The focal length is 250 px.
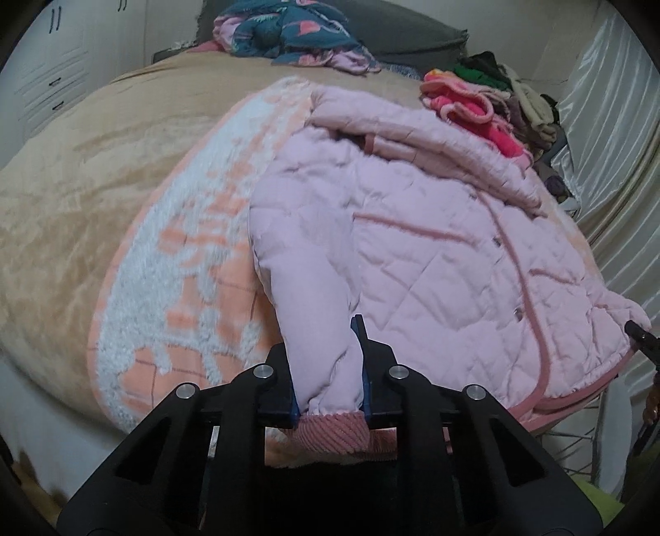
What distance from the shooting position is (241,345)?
16.1 centimetres

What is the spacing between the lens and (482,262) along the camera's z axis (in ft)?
0.739

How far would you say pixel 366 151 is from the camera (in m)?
0.320

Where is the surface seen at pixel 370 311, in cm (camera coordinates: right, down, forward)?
(2.8, 3.4, 17.3)

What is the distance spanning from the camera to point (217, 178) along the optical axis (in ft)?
0.821

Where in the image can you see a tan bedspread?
(83,185)

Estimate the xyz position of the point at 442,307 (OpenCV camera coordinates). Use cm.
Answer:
(8.8, 3.5, 18.2)

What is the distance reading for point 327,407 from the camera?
0.223 feet

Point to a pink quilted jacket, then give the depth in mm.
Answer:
(433, 230), 233 mm

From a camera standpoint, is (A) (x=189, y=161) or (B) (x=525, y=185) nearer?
(A) (x=189, y=161)

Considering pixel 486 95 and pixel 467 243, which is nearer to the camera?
pixel 467 243

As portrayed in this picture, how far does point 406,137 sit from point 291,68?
826 millimetres

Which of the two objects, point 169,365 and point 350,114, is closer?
point 169,365

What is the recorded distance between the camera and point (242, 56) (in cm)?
95.0

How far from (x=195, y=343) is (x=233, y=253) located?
0.080 m

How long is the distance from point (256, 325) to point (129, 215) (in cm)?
18.3

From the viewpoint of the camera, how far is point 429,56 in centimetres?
138.4

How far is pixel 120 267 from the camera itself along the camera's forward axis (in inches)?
6.43

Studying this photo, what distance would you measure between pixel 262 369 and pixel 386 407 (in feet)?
0.133
